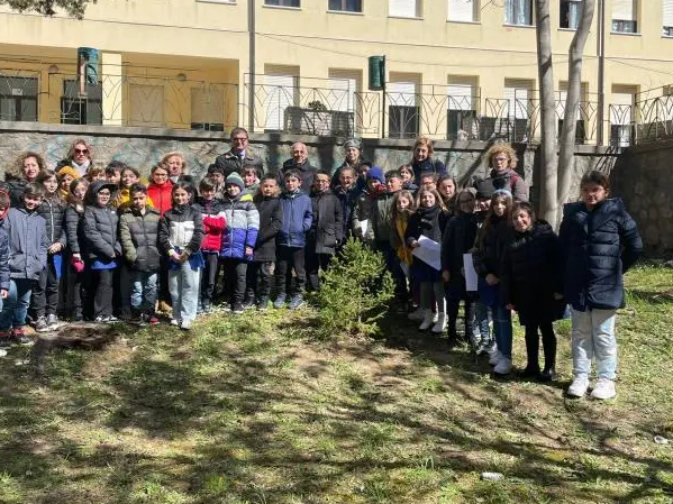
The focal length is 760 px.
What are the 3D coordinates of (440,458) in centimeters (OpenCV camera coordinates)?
(67, 133, 490)

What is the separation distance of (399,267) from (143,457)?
4.21 m

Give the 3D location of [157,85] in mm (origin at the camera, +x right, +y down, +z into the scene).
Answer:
(-4657, -4334, 19615)

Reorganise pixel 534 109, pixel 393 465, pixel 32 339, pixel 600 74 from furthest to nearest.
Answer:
pixel 600 74 → pixel 534 109 → pixel 32 339 → pixel 393 465

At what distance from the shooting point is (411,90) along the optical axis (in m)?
22.1

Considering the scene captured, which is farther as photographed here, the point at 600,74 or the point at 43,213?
the point at 600,74

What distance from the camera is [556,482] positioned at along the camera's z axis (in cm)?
461

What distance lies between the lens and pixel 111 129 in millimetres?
11651

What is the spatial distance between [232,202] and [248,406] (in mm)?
2940

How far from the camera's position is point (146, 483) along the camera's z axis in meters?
4.45

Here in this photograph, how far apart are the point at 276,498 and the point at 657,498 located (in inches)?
87.8

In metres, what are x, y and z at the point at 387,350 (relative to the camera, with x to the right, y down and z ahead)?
(0.48, 0.94, 7.17)

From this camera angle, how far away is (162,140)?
38.9 ft

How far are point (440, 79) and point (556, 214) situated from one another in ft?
44.8

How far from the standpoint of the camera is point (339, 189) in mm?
8970

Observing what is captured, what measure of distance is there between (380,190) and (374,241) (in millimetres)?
579

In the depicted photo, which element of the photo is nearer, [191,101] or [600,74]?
[191,101]

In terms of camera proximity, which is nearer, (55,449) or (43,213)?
(55,449)

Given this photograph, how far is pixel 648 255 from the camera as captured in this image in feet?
42.9

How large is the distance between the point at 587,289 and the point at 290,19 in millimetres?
16858

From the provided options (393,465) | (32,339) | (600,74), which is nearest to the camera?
(393,465)

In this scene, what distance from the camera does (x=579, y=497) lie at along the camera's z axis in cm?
443

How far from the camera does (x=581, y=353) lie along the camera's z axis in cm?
615
